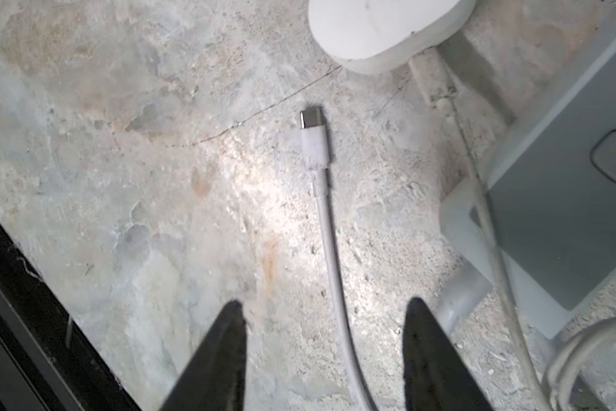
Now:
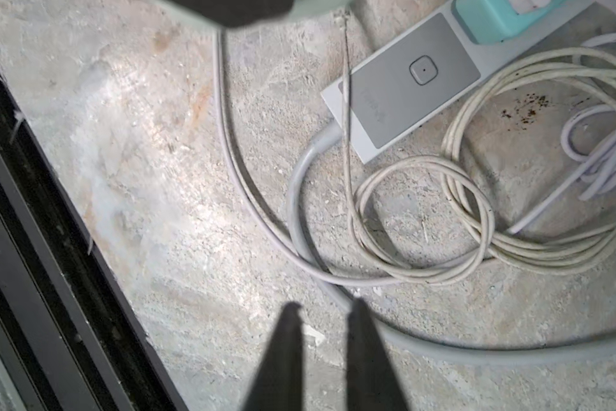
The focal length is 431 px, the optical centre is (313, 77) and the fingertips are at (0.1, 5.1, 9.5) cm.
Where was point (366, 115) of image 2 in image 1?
[533, 257]
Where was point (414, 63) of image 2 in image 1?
[599, 147]
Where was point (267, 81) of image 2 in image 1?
[353, 205]
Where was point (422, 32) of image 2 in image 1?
[599, 89]
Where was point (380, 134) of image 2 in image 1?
[567, 284]
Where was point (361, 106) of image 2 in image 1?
[519, 243]
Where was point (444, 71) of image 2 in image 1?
out of view
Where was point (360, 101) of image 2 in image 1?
[516, 236]
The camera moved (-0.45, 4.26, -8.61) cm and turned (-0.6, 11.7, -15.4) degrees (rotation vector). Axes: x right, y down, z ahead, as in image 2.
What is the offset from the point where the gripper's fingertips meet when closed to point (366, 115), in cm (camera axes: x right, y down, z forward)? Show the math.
Same point in image 1: (533, 257)
Lens distortion: small
Corrected for the turn = (533, 257) rotated by (0.6, -11.7, 15.4) degrees = (382, 277)
Parallax in y = 277 - 115 = 162 px
Pixels from centre = 277 - 77 = 200 px
Depth = (focal length * move down - pixels from centre * move ahead) / parallax = (431 * 4.26 - 200 * (-8.61)) / 162 = (1836.06 - (-1722)) / 162 = 3558.06 / 162 = 22.0 cm
Right of the camera = (x - centre x) * depth / focal length = (366 - 313) * 22.0 / 431 = 2.7 cm
Down from the camera = (y - centre y) * depth / focal length = (115 - 77) * 22.0 / 431 = 1.9 cm
Offset = (right, down, depth) - fingertips = (2.7, 1.9, 22.0) - (0.1, 5.1, 9.5) = (2.6, -3.2, 12.5) cm
If I closed now, would that point be between the fingertips? no
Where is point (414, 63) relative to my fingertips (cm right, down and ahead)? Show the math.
Same point in image 1: (599, 147)
Lens distortion: small
Corrected for the turn = (599, 147) rotated by (0.6, -11.7, 15.4) degrees = (462, 191)
Parallax in y = 191 - 63 = 128 px
Pixels from centre = 191 - 77 = 114 px
Depth = (focal length * move down - pixels from centre * move ahead) / parallax = (431 * 4.26 - 114 * (-8.61)) / 128 = (1836.06 - (-981.54)) / 128 = 2817.6 / 128 = 22.0 cm
Right of the camera = (x - centre x) * depth / focal length = (414 - 313) * 22.0 / 431 = 5.2 cm
Down from the camera = (y - centre y) * depth / focal length = (63 - 77) * 22.0 / 431 = -0.7 cm
Offset = (right, down, depth) - fingertips = (5.2, -0.7, 22.0) - (0.1, 5.1, 9.5) = (5.1, -5.8, 12.5) cm
If I closed now, would that point be between the fingertips? no
